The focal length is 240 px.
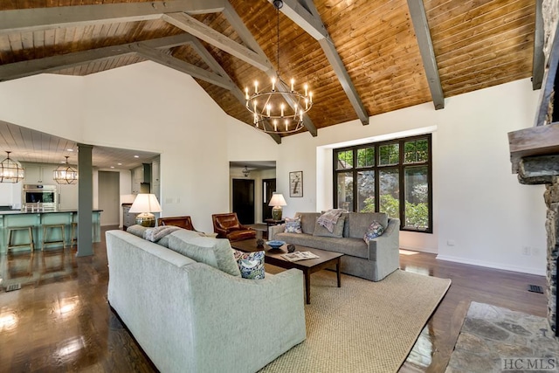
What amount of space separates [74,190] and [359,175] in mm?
9651

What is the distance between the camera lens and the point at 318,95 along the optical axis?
18.9 ft

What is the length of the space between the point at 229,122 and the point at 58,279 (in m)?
5.40

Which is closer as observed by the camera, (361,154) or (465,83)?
(465,83)

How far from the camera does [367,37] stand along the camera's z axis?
4.14 metres

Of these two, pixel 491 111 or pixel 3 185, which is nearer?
pixel 491 111

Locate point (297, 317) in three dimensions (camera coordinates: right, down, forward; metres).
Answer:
(0.15, 1.11, 2.02)

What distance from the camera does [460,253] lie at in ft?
14.9

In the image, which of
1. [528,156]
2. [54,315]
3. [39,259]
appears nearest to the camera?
[528,156]

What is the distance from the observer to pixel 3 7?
2598mm

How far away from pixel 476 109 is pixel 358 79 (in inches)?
87.5

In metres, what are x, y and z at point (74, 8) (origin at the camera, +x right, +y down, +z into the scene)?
(-2.48, -2.15, 2.88)

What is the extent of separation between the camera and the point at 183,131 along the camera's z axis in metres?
6.47

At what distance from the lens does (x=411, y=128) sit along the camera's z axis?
517cm

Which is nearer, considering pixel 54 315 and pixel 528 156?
pixel 528 156

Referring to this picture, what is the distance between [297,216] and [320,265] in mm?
2288

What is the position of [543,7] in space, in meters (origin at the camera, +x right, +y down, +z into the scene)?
(2.40, -1.63, 2.16)

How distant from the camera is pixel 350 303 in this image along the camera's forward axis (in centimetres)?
282

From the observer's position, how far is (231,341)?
1.55m

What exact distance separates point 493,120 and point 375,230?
9.79ft

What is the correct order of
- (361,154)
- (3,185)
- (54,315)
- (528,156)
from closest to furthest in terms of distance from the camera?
(528,156) < (54,315) < (361,154) < (3,185)

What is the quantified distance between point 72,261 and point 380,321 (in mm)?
5489

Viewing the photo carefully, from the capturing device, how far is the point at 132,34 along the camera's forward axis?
14.6 ft
